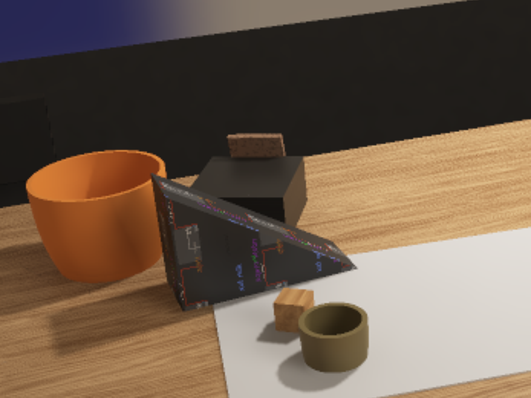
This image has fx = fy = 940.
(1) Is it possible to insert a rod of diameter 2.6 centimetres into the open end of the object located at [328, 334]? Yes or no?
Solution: Yes.
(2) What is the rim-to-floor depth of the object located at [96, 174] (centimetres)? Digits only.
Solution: 7.9
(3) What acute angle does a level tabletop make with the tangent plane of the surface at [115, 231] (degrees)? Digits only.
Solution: 84
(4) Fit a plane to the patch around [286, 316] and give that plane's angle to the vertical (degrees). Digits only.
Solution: 0
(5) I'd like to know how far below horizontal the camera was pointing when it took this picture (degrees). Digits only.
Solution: 23
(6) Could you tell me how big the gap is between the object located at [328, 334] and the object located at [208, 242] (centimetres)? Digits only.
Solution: 8.9
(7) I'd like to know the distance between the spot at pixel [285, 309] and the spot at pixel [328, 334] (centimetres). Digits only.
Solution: 3.7
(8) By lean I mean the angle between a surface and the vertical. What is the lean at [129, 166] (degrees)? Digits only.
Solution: 2
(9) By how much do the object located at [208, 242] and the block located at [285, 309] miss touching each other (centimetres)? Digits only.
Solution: 4.3
